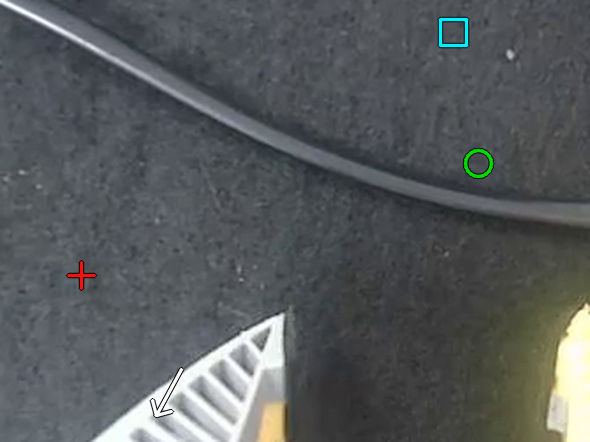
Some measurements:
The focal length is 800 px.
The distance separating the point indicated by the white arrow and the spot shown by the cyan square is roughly 0.078 m.
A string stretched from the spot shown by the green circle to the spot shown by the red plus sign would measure 0.068 m.
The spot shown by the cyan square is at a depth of 0.133 m.
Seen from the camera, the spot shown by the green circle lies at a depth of 0.131 m.
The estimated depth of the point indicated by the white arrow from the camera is 0.098 m.
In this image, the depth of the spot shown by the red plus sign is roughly 0.135 m.
